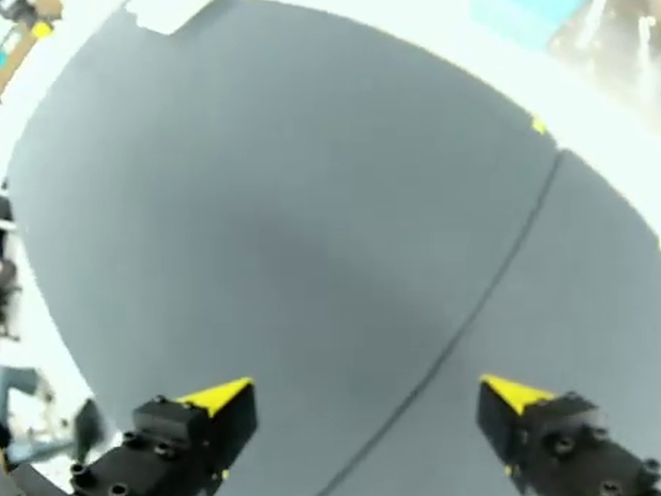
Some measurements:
1. How far back from the lens is the surface at 290,308? [centimeters] Reply in plain English.
About 30.9 cm.
2. How far back from the lens is the surface at 187,193? [centimeters] Reply in plain English.
About 35.3 cm.
3. How far back from the lens is the surface at 395,28? [centimeters] Reply in plain English.
About 36.9 cm.
4. How far back from the lens is the surface at 487,344? [centimeters] Reply in plain English.
About 27.5 cm.
5. How far back from the lens is the surface at 203,247? [centimeters] Reply in plain English.
About 33.6 cm.
6. How far back from the lens is the surface at 555,128? [centimeters] Reply in plain English.
About 31.2 cm.
7. Camera distance of the surface at 135,361? [centimeters] Reply in plain English.
Looks like 32.3 cm.
8. From the surface at 135,361, how far is the surface at 187,193? [centimeters] Reply in plain English.
Approximately 22.5 cm.
